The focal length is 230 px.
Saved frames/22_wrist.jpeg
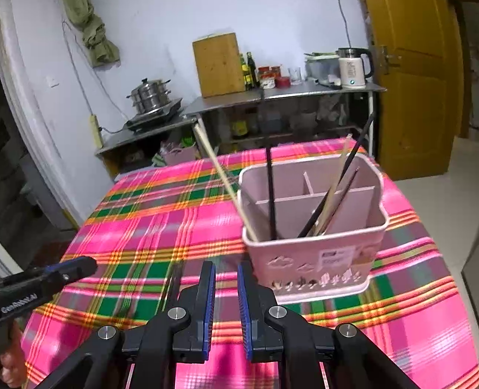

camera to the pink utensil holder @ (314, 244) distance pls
It's 0.199 metres away.

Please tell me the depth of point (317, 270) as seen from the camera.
0.223 metres or so.

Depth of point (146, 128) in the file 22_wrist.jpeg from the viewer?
Roughly 1.279 metres from the viewpoint.

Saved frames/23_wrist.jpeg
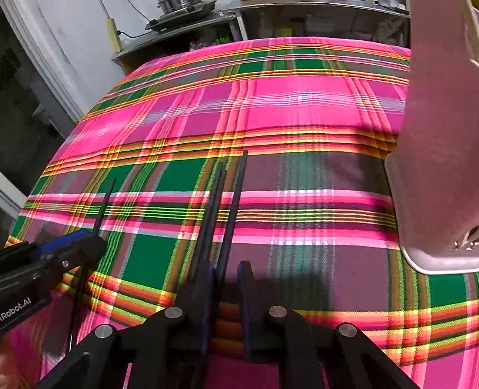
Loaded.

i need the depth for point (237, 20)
0.846 metres, roughly.

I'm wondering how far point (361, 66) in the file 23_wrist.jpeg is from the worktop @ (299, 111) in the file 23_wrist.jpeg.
Around 0.164 metres.

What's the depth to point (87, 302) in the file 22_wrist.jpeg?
Somewhere near 0.304 metres.

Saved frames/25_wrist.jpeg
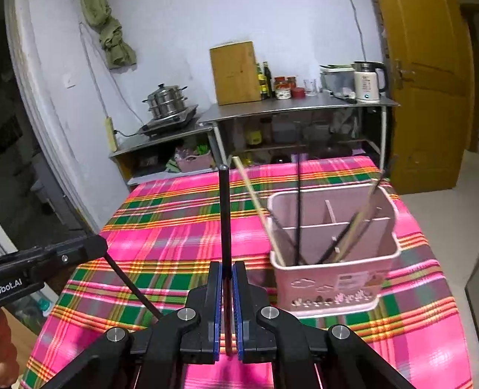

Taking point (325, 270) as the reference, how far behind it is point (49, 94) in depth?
0.637 metres behind.

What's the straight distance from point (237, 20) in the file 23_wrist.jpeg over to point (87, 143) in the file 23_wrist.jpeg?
It's about 0.962 metres.

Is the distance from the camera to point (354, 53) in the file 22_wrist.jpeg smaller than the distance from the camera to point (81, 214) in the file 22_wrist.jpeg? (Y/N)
Y

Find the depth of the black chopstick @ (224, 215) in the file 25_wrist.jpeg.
0.103 metres or so.

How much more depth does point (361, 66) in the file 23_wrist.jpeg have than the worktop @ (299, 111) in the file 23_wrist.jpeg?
Estimated 0.050 metres.

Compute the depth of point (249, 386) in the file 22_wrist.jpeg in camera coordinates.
Somewhere near 0.178 metres.

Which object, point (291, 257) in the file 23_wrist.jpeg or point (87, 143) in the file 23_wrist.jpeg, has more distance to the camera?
Point (87, 143) in the file 23_wrist.jpeg lies farther out.

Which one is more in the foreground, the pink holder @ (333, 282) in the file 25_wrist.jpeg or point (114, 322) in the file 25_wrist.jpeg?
the pink holder @ (333, 282) in the file 25_wrist.jpeg

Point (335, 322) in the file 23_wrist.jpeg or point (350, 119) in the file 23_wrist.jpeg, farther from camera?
The farther one is point (350, 119) in the file 23_wrist.jpeg.

